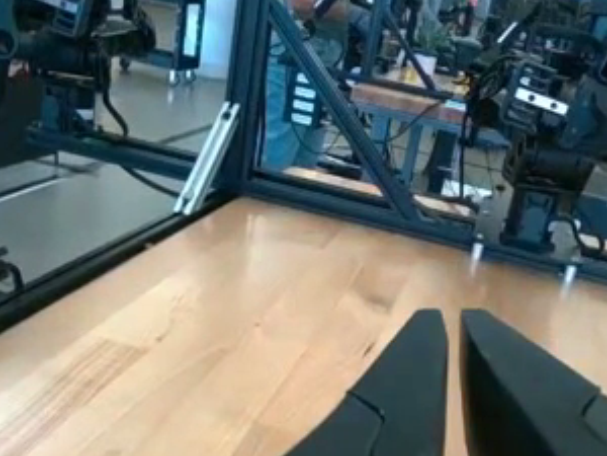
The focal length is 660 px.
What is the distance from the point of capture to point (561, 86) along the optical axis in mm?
606

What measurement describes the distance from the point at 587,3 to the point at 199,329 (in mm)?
482

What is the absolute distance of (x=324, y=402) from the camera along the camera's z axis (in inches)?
16.77

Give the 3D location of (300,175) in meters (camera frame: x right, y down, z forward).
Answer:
(0.000, -0.072, 0.912)

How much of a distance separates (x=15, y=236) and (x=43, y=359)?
0.216m

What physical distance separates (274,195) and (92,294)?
0.324 metres

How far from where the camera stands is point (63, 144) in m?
0.867

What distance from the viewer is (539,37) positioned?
2.086 feet

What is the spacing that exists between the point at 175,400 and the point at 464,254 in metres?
0.428

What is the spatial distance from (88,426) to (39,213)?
35.2cm

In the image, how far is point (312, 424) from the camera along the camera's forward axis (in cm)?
40.0

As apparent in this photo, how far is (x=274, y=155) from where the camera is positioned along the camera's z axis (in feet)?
3.115

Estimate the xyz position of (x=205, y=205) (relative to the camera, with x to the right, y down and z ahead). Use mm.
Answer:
(-108, -25, 772)

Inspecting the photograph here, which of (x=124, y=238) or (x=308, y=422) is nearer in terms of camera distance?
(x=308, y=422)

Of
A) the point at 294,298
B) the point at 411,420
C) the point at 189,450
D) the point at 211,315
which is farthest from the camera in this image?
the point at 294,298

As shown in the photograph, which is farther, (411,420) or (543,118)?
(543,118)

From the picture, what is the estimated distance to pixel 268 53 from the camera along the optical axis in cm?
77.0

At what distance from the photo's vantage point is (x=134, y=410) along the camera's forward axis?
394 millimetres

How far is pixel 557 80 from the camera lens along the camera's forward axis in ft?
1.976

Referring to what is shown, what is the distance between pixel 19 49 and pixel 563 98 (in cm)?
52.8

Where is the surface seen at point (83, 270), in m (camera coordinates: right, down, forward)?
(-0.175, 0.035, 0.561)

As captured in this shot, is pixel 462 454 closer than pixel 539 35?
Yes

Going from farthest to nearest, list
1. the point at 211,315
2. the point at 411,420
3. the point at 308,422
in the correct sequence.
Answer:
the point at 211,315 → the point at 308,422 → the point at 411,420
